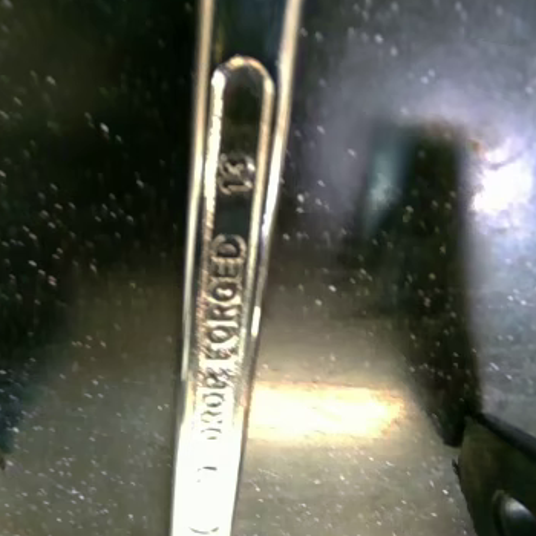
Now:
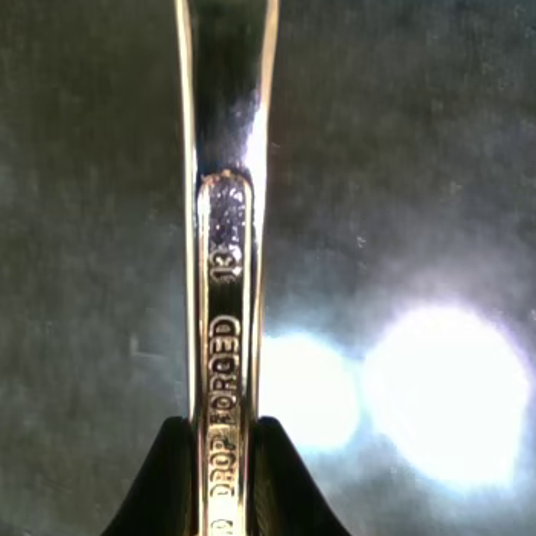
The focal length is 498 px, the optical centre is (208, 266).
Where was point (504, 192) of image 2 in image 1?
out of view
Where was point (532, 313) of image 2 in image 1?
out of view
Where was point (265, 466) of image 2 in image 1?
on the gripper
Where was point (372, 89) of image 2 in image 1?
out of view
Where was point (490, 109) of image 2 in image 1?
out of view
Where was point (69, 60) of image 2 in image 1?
out of view
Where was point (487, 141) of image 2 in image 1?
out of view
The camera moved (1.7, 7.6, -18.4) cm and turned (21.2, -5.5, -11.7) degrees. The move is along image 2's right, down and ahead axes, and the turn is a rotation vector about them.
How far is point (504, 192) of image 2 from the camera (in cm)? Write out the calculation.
Same point in image 1: out of view, so can't triangulate
Depth ≈ 23.8 cm
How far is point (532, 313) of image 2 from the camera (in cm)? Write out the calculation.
Same point in image 1: out of view, so can't triangulate
Depth ≈ 24.1 cm
